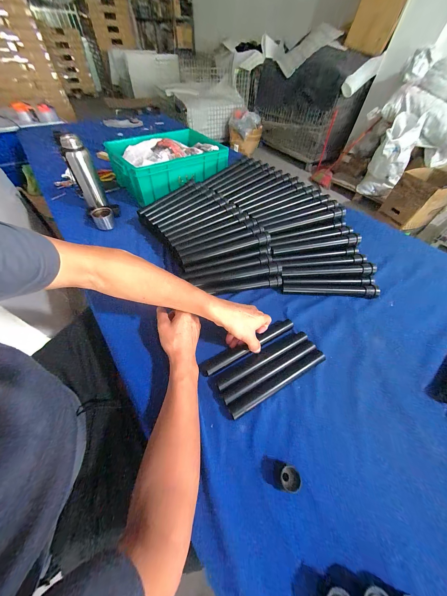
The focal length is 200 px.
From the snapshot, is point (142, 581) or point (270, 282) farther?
point (270, 282)

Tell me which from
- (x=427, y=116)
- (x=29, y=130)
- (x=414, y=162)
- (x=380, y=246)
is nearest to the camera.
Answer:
(x=380, y=246)

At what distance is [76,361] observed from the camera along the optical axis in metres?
0.485

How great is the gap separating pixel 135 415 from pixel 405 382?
0.558 metres

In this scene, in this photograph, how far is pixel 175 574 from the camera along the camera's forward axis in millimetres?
201

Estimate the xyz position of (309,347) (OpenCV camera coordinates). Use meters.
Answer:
(0.180, 0.104, 0.414)

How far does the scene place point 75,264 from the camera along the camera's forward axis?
0.949 feet

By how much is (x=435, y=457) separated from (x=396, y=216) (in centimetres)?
189.6

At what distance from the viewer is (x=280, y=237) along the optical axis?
0.568m

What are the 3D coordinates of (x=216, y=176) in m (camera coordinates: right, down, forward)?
(-0.025, -0.448, 0.728)

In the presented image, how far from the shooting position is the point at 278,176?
27.57 inches

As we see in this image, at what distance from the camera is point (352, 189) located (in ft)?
6.807

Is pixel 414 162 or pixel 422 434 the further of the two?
pixel 414 162

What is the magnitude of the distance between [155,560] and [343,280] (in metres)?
0.598

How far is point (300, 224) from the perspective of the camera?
0.569 meters

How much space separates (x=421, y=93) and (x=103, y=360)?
9.864 ft

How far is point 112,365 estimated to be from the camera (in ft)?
1.655

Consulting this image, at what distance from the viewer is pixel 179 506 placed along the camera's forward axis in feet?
0.752

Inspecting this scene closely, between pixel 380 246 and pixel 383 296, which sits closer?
pixel 383 296

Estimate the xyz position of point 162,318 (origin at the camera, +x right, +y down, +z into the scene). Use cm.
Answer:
(-12.1, 4.0, 39.0)

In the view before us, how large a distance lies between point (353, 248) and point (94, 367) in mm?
760

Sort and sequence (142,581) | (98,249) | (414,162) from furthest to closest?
(414,162), (98,249), (142,581)

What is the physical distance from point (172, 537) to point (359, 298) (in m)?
0.573
